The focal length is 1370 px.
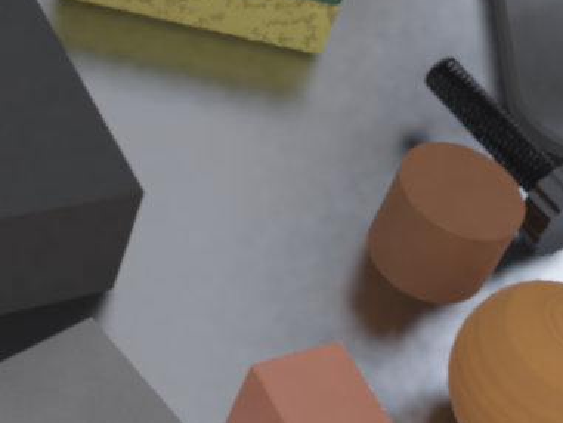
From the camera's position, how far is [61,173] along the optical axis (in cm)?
40.0

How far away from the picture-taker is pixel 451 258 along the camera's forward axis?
18.10 inches

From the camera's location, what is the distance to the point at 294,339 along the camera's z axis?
0.45 metres

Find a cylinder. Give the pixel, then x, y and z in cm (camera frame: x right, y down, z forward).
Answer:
[445,222], at (5.4, 0.4, 45.4)

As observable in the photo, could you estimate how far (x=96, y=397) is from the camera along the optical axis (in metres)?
0.41

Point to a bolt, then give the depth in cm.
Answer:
(548, 188), 48.6 cm

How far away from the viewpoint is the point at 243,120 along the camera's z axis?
0.51 m
